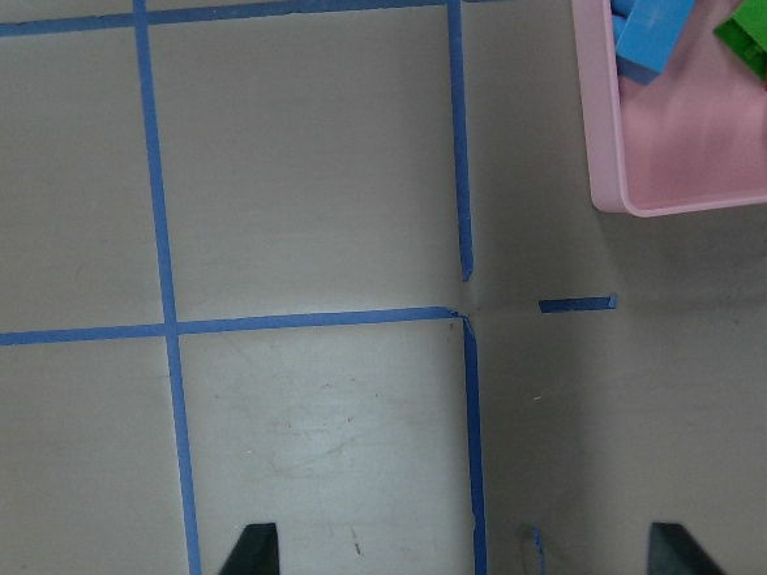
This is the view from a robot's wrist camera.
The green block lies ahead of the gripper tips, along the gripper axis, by 290 millimetres.
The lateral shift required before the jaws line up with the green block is 215 millimetres to the right.
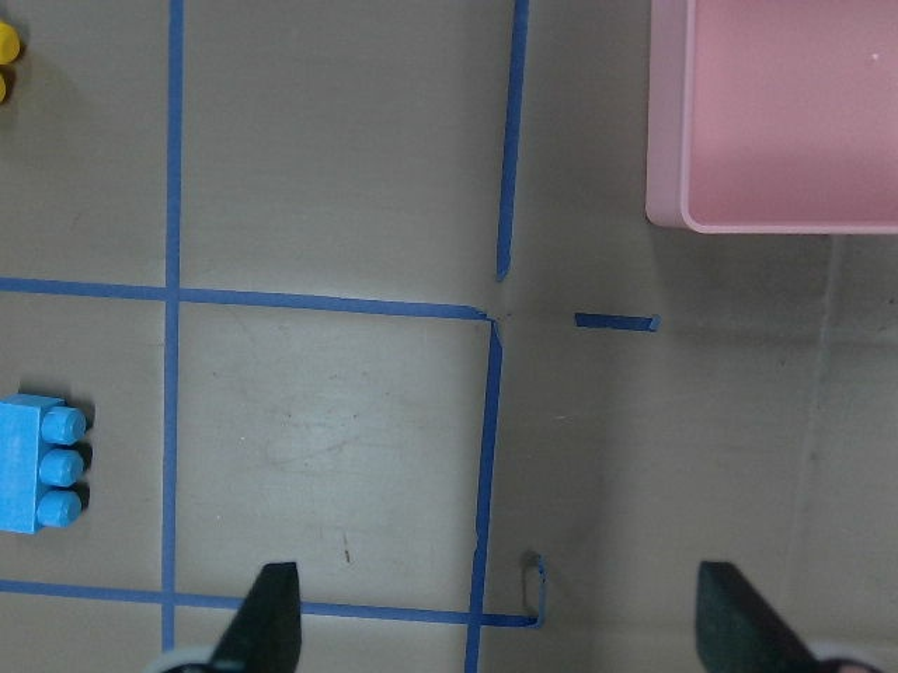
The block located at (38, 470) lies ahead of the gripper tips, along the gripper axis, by 298 millimetres.
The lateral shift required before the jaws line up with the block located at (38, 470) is 313 millimetres to the left.
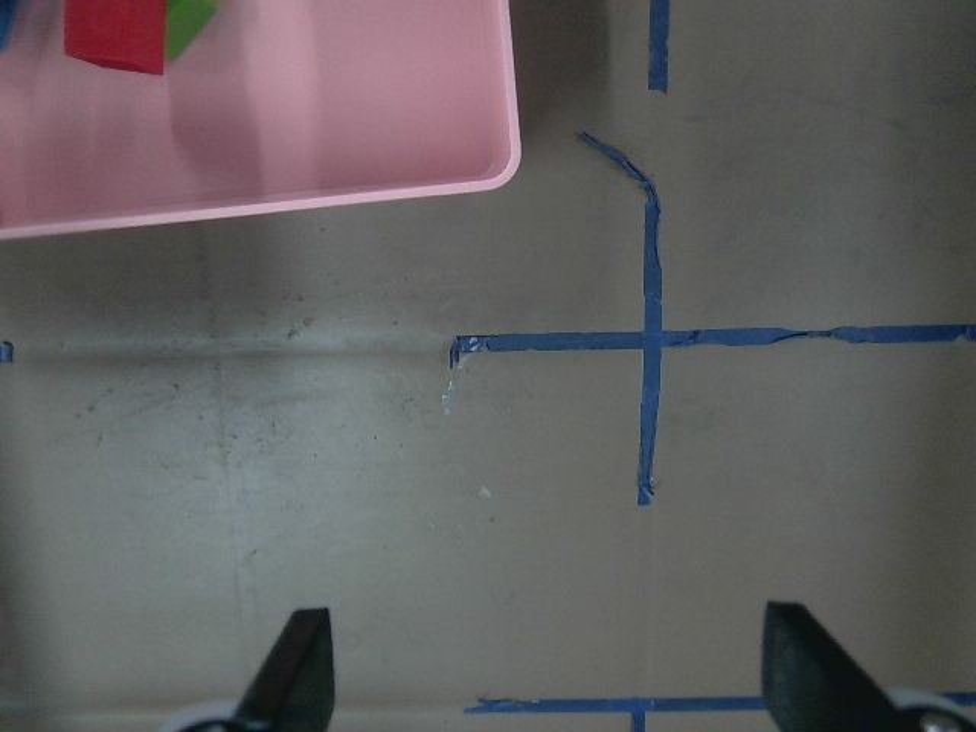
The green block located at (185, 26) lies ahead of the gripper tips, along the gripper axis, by 222 millimetres.
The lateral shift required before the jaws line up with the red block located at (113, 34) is 179 millimetres to the left.
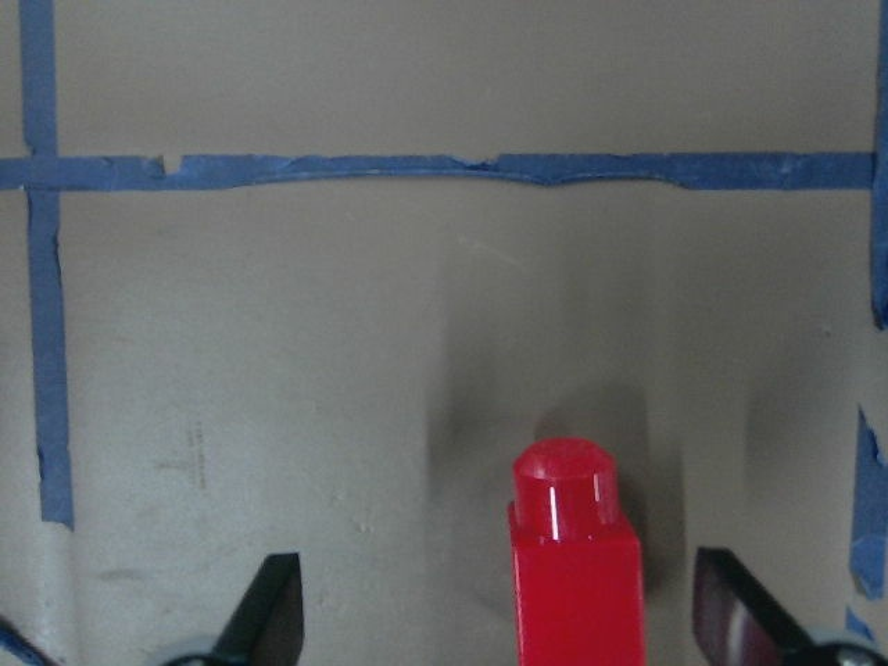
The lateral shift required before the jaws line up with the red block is 19 millimetres to the right.
